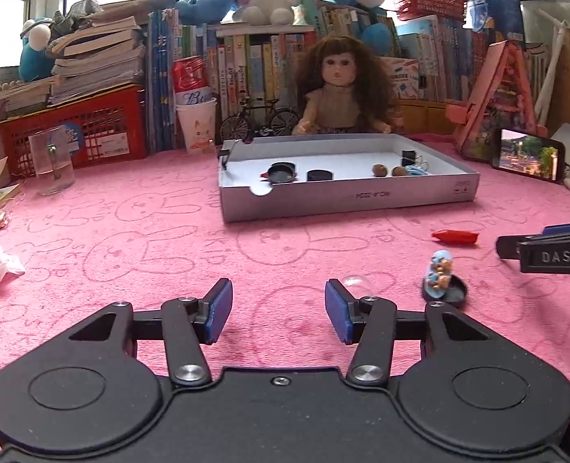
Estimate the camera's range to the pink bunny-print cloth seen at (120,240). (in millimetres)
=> The pink bunny-print cloth seen at (120,240) sits about 257mm away.
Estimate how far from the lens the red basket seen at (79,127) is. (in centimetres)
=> Around 49.3cm.
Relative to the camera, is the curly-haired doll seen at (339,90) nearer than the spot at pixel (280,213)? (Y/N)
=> N
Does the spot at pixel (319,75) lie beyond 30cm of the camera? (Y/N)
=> Y
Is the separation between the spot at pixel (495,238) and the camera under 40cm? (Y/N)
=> Y
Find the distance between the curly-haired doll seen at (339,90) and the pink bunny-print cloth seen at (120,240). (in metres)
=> Looks like 0.453m.
